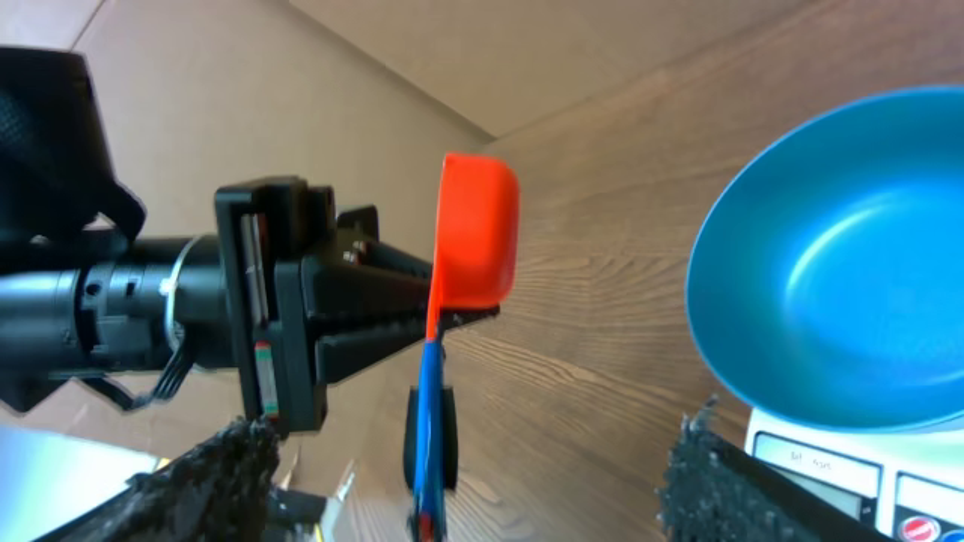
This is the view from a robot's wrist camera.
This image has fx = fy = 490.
<question>aligned with the scoop at column 476, row 223 within 10mm?</question>
<answer>no</answer>
<question>Depth estimate for the scale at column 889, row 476, please.</question>
<answer>approximately 245mm</answer>
<question>Which way is the scale, left or right of the gripper jaws?</question>
<answer>right</answer>
<question>Is the gripper going to be short of the scoop at column 476, row 223 even after moving 40mm in the direction it points?</question>
<answer>yes</answer>
<question>Is the blue bowl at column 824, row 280 within a radius of 140mm around the gripper fingertips?</question>
<answer>no</answer>
